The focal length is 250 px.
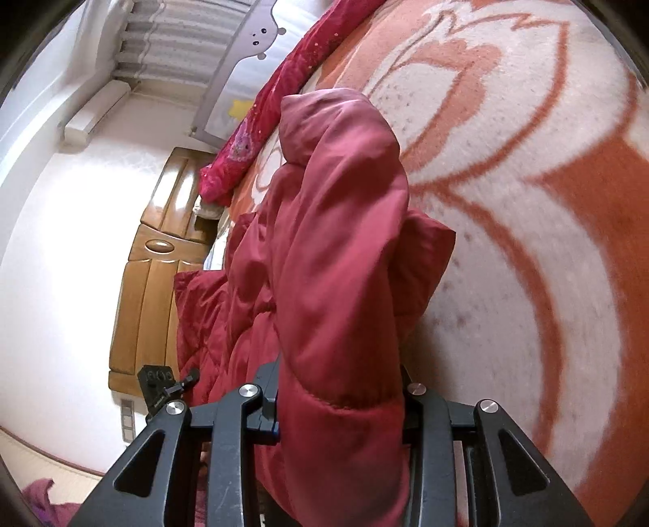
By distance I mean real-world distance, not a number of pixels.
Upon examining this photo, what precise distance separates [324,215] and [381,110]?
33.6 centimetres

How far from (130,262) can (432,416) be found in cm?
162.9

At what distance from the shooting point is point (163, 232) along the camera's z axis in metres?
1.298

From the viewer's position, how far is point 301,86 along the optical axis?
2.449 feet

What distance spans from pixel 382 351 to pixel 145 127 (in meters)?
2.475

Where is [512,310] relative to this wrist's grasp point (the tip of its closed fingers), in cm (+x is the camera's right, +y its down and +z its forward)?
(11.7, -1.6, 0.1)

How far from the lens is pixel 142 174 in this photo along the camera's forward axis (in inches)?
52.69

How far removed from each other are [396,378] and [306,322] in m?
0.035

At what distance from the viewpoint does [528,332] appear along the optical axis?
0.115 meters

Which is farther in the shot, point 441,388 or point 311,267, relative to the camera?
point 441,388

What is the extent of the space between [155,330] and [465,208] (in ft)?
4.742

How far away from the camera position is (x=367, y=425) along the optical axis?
0.066m

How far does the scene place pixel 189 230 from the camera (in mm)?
1389

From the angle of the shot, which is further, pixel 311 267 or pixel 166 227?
pixel 166 227

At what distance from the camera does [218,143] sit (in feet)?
5.364

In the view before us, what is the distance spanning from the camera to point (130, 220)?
121.6 cm

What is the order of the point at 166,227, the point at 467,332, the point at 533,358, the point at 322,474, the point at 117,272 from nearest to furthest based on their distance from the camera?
1. the point at 322,474
2. the point at 533,358
3. the point at 467,332
4. the point at 117,272
5. the point at 166,227

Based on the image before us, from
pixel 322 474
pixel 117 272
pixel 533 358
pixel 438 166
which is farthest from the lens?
pixel 117 272

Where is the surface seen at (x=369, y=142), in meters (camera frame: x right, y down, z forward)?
(0.017, -0.059, 0.095)

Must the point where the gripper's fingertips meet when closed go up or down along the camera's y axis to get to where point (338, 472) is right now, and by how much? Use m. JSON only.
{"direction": "down", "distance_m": 0.026}

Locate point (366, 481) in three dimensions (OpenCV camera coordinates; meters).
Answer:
(0.012, 0.066, 0.061)

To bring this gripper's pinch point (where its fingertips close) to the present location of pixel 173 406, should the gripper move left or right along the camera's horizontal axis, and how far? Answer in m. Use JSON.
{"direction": "left", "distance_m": 0.053}

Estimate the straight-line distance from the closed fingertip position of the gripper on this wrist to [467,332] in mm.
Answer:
102

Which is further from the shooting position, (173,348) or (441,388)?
(173,348)

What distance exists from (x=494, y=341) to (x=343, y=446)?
0.417ft

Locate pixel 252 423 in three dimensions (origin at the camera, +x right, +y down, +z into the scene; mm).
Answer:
(-25, 47, 68)

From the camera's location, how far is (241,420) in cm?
6.3
